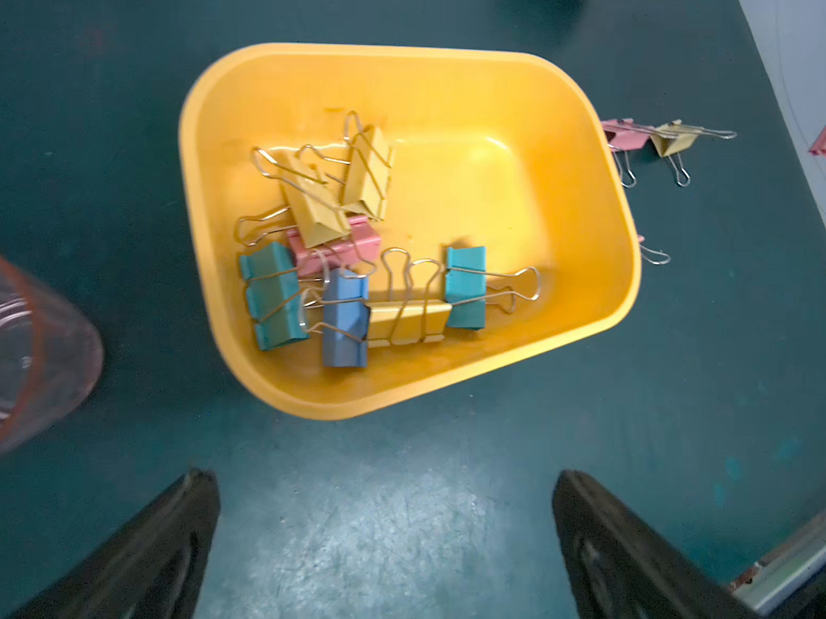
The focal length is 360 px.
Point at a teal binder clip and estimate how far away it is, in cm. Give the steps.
Location: (269, 270)
Edges: (261, 249), (287, 344)
Span in the image = sqrt((287 - 261)^2 + (344 - 249)^2) = 98 px
Real span: about 5.0 cm
Distance from the camera = focal length * real span / span in the image = 360 * 5.0 / 98 = 18.4 cm
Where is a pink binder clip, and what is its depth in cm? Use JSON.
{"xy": [357, 248], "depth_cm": 20.6}
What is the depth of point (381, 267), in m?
0.231
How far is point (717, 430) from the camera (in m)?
0.306
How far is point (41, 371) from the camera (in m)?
0.110
